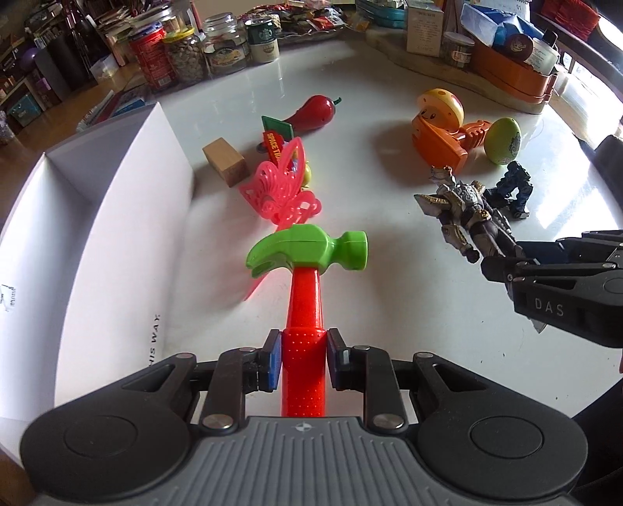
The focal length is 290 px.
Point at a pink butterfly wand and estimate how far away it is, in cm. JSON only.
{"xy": [282, 191], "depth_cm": 25.3}
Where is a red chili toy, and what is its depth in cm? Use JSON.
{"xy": [313, 114], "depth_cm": 32.3}
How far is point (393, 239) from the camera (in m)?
0.268
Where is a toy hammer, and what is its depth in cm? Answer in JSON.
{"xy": [308, 249], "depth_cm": 16.5}
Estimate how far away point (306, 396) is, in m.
0.136
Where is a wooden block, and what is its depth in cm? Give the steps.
Pixel: (225, 160)
Endpoints: (214, 170), (238, 151)
Apparent span = √((238 − 214)² + (170 − 151)²) = 31 px
True span ≈ 3.4 cm
Depth = focal length × true span ÷ apparent span = 290 × 3.4 ÷ 31 = 31.8 cm
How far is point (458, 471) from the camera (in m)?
0.040
